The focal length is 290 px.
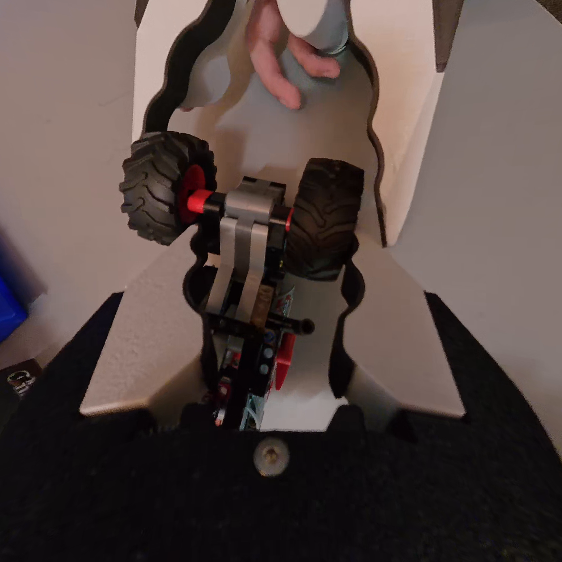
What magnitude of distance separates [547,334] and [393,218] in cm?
15.8

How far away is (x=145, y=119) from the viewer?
12.7 centimetres

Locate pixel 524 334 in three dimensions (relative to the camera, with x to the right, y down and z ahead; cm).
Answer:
(15.7, 3.3, 19.6)

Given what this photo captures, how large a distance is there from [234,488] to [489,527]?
38mm

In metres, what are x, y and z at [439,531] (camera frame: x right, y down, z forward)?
(0.023, 0.036, 0.046)

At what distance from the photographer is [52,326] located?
242mm

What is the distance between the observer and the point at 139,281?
95 mm

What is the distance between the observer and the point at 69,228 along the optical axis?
23.2cm

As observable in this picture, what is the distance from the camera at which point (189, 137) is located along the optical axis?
12.9cm

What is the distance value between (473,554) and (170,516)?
0.141 ft

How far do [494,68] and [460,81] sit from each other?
0.070 ft

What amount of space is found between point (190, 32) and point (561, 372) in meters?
0.28

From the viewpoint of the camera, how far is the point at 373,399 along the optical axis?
6.9 cm

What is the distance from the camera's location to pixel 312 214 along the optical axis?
113mm

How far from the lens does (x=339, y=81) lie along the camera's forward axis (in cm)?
19.4

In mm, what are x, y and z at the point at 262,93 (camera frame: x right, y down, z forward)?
(-14, -139, 202)

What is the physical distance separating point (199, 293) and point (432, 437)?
7.9 centimetres

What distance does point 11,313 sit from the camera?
0.704 feet
